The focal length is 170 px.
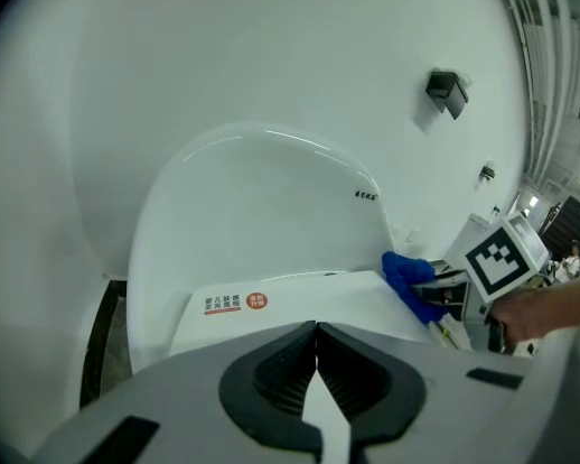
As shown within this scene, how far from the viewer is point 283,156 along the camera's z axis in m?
0.202

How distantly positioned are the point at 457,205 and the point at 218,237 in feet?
5.237

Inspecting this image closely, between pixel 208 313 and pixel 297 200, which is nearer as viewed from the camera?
pixel 208 313

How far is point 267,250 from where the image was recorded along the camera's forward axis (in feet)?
0.719

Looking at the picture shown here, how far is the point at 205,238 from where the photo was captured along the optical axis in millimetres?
175

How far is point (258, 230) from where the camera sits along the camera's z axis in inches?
8.21

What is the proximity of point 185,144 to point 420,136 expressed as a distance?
83.4cm

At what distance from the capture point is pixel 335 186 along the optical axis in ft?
0.813

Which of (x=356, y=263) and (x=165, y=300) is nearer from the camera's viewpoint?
(x=165, y=300)

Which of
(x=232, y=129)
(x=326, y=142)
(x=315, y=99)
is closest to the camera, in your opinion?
(x=232, y=129)

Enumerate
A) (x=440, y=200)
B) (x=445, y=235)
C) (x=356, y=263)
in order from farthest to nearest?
(x=445, y=235) > (x=440, y=200) > (x=356, y=263)

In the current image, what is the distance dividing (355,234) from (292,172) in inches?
6.02

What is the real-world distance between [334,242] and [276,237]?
10.1 cm

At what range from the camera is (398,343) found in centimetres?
6.1

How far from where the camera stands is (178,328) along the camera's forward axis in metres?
0.133

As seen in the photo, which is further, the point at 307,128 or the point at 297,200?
the point at 307,128

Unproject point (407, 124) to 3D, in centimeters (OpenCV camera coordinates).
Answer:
(42.9, -41.8, 49.2)

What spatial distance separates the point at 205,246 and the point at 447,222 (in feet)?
5.246

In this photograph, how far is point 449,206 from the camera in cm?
91.4

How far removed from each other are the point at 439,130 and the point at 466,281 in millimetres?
818

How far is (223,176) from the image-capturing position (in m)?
0.174

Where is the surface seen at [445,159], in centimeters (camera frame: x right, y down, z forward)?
(81.1, -40.5, 64.6)

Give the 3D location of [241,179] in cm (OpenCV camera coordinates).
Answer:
(-5.5, -5.8, 18.5)
